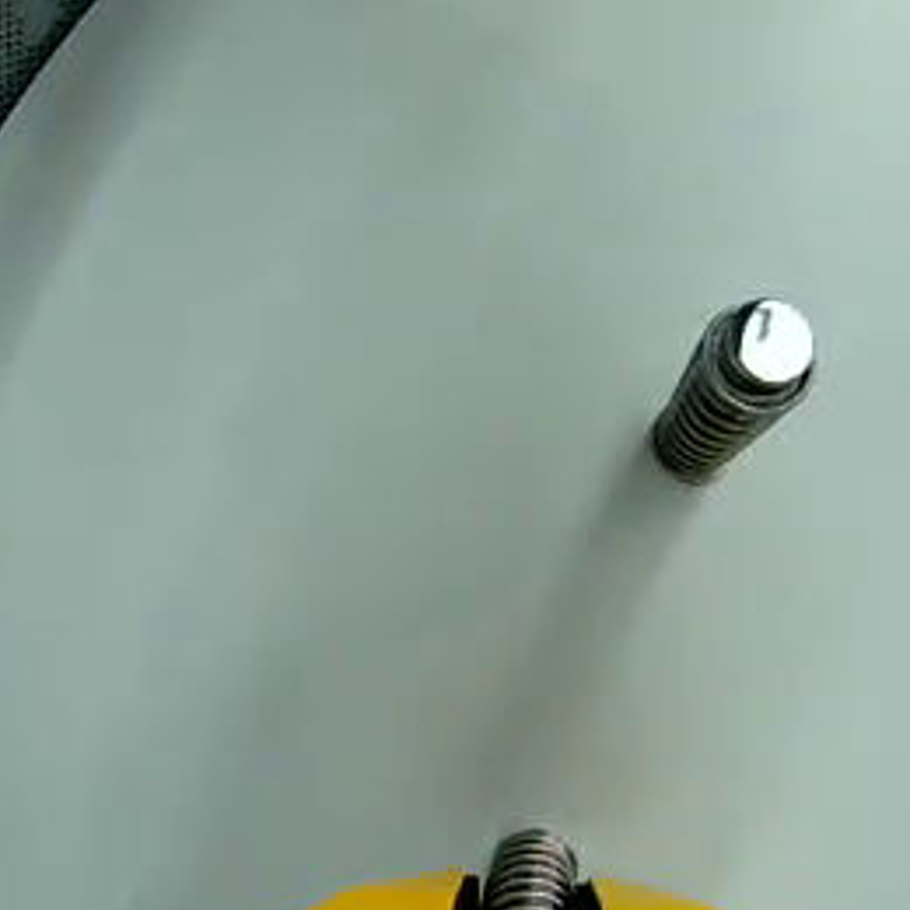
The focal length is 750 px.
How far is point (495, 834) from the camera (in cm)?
13.9
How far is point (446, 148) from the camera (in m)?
0.158
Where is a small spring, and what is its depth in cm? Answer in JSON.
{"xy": [750, 365], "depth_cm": 9.0}
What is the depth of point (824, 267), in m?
0.149
